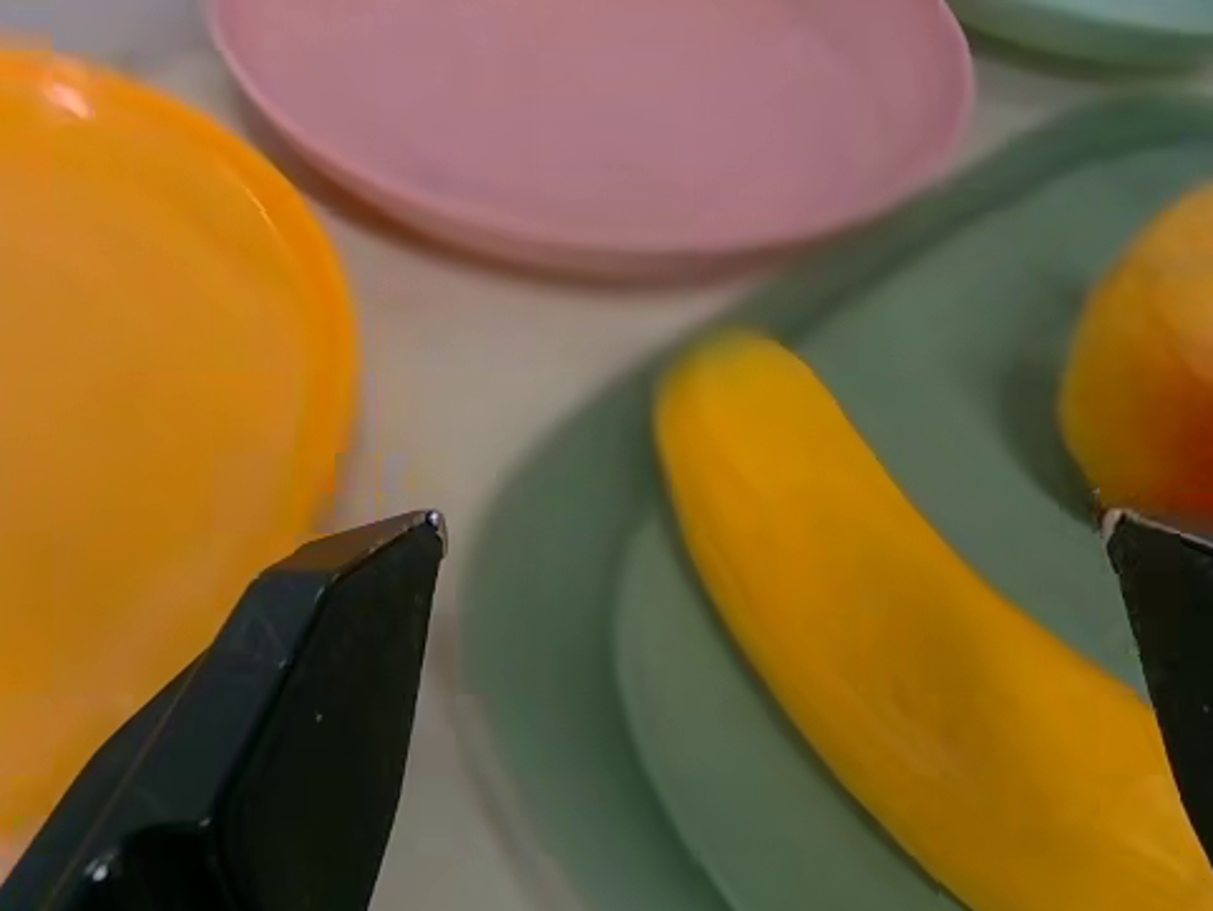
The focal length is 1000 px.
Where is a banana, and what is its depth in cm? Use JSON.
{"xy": [950, 673], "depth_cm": 14.2}
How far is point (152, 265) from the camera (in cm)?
20.4
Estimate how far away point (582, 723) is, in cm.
15.9
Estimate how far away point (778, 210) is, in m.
0.238
